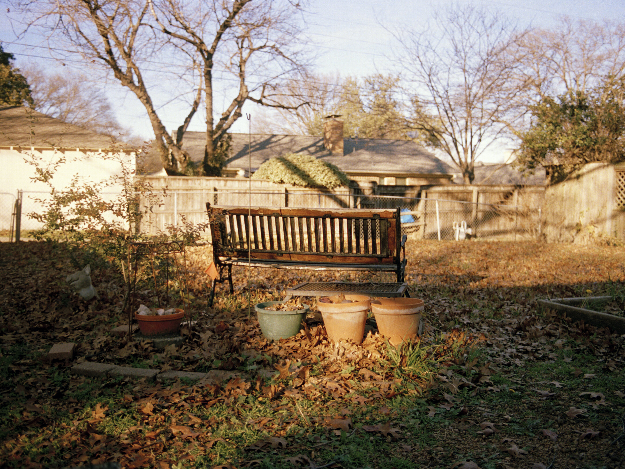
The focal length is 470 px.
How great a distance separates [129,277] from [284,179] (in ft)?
38.5

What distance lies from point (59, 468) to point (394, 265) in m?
4.04

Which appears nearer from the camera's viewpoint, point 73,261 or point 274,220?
point 274,220

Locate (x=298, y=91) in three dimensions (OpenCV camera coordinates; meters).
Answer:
(-0.69, -6.90, 22.61)

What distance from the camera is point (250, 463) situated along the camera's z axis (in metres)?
2.56

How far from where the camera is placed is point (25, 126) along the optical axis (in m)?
18.8

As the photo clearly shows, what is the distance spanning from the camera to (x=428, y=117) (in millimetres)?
25196

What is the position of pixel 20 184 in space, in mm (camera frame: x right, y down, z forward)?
(-10873, -1845, 17428)

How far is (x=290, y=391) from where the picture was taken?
3460mm

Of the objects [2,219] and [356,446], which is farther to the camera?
[2,219]

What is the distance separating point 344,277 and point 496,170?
19195 millimetres

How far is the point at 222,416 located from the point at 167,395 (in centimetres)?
48

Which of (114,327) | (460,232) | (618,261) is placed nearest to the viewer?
(114,327)

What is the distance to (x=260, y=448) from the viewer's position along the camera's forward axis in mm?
2732

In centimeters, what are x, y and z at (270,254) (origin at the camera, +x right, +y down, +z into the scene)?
(-56, 26, 615)

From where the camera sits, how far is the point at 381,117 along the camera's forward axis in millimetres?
31514

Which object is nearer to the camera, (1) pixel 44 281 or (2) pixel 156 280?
(2) pixel 156 280

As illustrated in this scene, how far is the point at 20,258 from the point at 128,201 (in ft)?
20.5

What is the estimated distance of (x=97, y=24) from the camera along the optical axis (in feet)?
55.8

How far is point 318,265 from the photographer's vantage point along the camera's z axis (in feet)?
19.0

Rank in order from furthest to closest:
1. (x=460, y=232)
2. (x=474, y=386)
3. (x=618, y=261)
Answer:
1. (x=460, y=232)
2. (x=618, y=261)
3. (x=474, y=386)

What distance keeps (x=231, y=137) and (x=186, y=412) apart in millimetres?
21714

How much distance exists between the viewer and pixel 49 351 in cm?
407
